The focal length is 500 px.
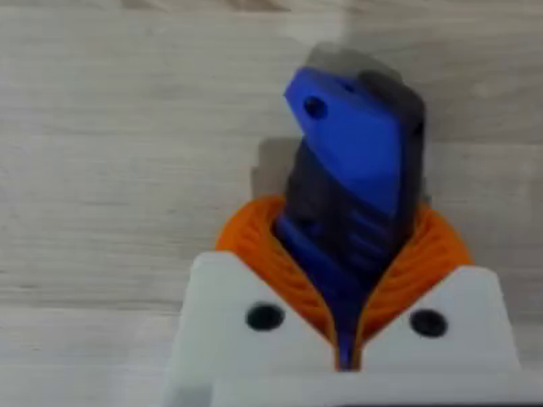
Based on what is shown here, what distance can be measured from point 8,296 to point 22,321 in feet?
0.050

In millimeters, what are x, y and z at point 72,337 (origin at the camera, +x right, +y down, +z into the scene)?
(-96, 65, 257)

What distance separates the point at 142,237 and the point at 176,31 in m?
0.090

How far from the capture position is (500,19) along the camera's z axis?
0.512 ft

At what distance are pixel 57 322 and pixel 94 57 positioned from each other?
0.136 m

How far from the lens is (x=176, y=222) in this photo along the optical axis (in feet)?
0.705

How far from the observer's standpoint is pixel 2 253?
0.771ft

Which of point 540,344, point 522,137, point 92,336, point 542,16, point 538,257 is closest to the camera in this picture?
point 542,16

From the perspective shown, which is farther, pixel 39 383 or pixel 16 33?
pixel 39 383

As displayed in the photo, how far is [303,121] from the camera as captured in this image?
0.175m

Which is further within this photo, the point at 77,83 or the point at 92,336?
the point at 92,336

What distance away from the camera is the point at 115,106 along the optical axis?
19.1cm

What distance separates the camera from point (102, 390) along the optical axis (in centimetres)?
27.5

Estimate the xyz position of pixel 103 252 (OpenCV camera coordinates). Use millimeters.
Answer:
(-73, 21, 228)

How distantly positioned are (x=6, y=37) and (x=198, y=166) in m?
0.079

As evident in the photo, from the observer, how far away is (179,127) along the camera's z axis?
19.2 cm

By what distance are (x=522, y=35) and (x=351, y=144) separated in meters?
0.068

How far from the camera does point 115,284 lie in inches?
9.32

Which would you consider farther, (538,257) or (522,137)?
(538,257)

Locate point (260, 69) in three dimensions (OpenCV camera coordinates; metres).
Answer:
(-0.004, -0.048, 0.176)

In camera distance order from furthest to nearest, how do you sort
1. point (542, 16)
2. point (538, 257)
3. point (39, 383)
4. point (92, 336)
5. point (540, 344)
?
point (39, 383) > point (92, 336) > point (540, 344) > point (538, 257) > point (542, 16)

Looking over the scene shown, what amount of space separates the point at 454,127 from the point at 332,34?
5.7 centimetres

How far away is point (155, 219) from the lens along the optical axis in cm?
21.5
